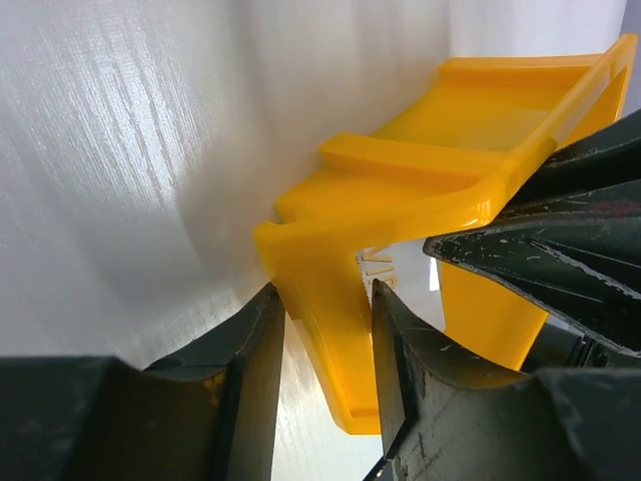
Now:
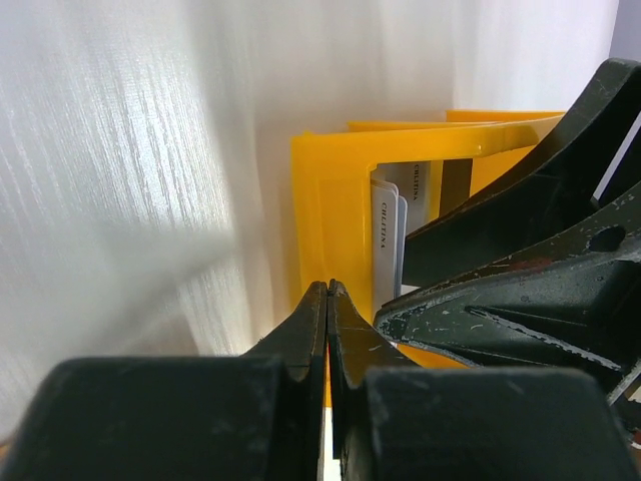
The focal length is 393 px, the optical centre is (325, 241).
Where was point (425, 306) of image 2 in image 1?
moved
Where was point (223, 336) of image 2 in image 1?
hidden
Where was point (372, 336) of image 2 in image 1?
on the gripper
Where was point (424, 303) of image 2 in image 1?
moved
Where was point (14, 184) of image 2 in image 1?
out of view
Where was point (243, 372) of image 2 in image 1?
on the gripper
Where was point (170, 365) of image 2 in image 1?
on the gripper
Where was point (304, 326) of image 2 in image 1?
on the gripper
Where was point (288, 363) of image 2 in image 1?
on the gripper
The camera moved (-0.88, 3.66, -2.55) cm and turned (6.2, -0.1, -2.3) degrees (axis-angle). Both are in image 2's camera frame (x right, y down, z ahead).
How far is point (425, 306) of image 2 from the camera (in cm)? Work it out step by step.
Match in image 1: it moved, so can't triangulate
Estimated depth ≈ 13.5 cm
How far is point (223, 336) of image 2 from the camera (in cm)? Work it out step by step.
Match in image 1: hidden, so can't triangulate
Estimated depth ≈ 16.8 cm
